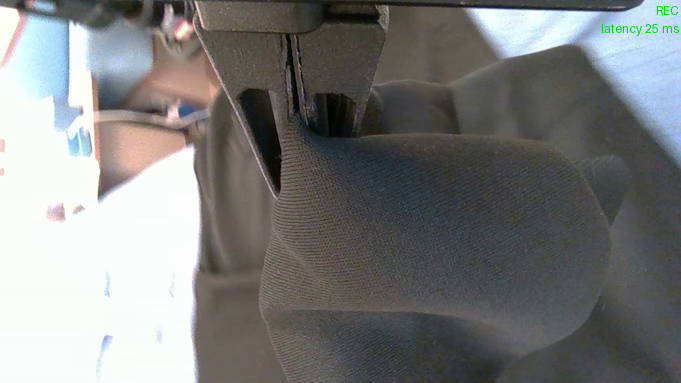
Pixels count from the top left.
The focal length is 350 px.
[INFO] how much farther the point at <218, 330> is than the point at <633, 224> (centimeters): 20.1
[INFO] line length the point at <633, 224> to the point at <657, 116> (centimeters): 7.5
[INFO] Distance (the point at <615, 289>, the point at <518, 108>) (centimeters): 14.4
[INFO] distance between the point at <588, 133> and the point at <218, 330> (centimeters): 44.3
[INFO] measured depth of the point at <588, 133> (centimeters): 25.1
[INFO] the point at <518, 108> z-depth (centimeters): 26.5
